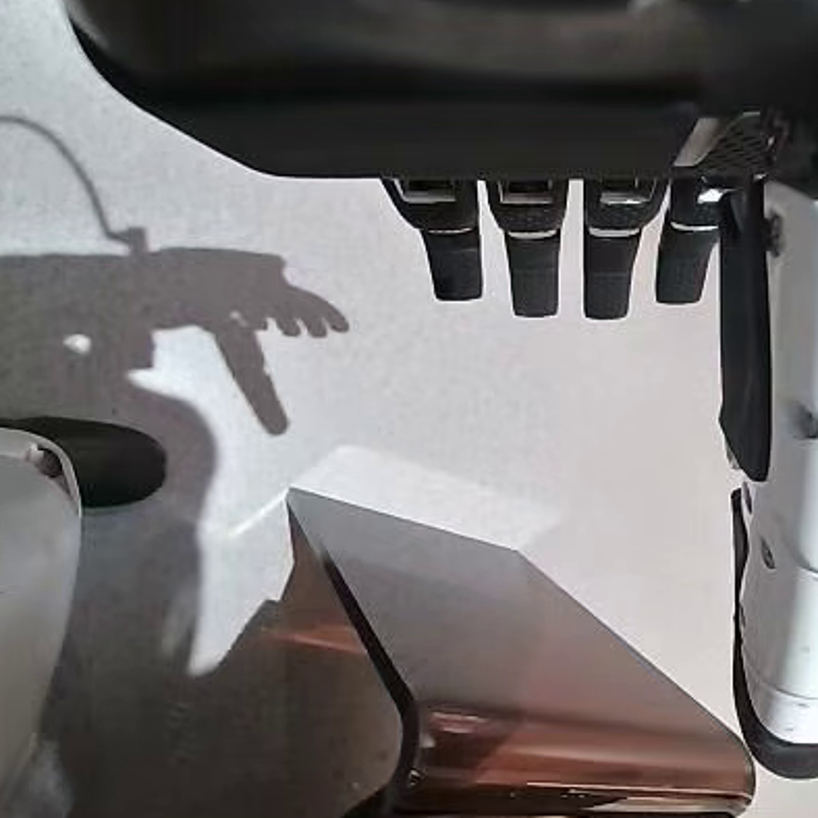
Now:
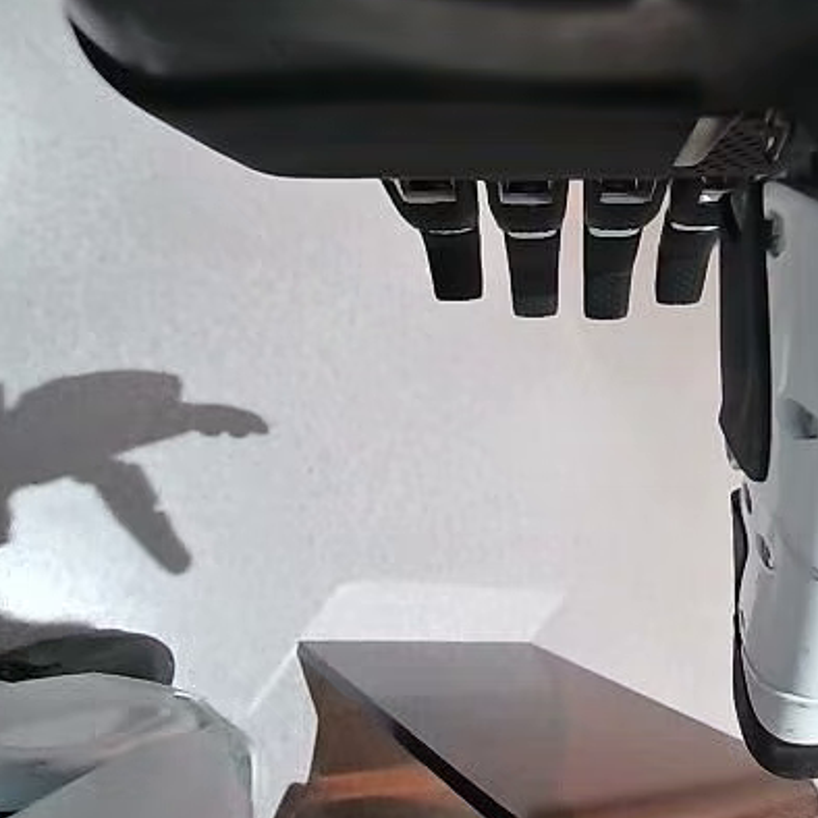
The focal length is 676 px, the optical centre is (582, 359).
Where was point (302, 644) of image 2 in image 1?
[292, 491]
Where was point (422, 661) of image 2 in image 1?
[400, 535]
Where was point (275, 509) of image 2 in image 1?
[291, 357]
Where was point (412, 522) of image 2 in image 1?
[425, 404]
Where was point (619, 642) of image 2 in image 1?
[610, 575]
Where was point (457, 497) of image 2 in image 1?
[476, 392]
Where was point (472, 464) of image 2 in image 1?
[499, 363]
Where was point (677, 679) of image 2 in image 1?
[662, 627]
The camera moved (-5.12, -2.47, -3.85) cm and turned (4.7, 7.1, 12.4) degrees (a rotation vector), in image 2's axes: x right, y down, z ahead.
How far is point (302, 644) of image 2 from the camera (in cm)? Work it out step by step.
Same point in image 1: (292, 491)
Lens distortion: small
With the camera's turn undone = (292, 491) rotated by (-4.7, -7.1, -12.4) degrees = (224, 634)
Parallax in x = 224 - 302 = -78 px
Pixels from centre = 224 - 582 = -358 px
Depth = (focal length × move right - pixels from centre × move ahead) / parallax = (676 × (-5.12) - (-358) × (-3.85)) / (-78) = (-3461.12 - 1378.3) / (-78) = -4839.42 / (-78) = 62.0 cm
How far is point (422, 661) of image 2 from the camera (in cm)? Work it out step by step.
Same point in image 1: (400, 535)
Lens distortion: small
With the camera's turn undone = (400, 535) rotated by (-4.7, -7.1, -12.4) degrees = (353, 651)
Parallax in x = 353 - 422 = -69 px
Pixels from centre = 353 - 582 = -229 px
Depth = (focal length × move right - pixels from centre × move ahead) / parallax = (676 × (-5.12) - (-229) × (-3.85)) / (-69) = (-3461.12 - 881.65) / (-69) = -4342.77 / (-69) = 62.9 cm
